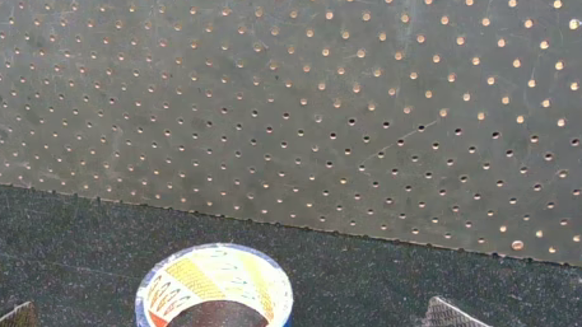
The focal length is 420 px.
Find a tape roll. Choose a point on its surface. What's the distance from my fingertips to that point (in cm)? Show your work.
Where the fingertips would meet: pixel (232, 306), depth ≈ 9.9 cm
Tape roll: pixel (214, 294), depth ≈ 29.7 cm
Ahead = object depth − fingertip depth = 29.7 − 9.9 = 19.8 cm
Right of the fingertips ≈ -1.2 cm
Down from the fingertips ≈ 5.2 cm
Straight-line distance = √(ahead² + right² + down²) = √(19.8² + (-1.2)² + 5.2²) = 20.5 cm
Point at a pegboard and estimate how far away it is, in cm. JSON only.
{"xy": [390, 98], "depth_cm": 31.0}
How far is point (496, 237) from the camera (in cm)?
33.4
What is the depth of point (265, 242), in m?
0.361
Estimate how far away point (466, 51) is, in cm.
28.3
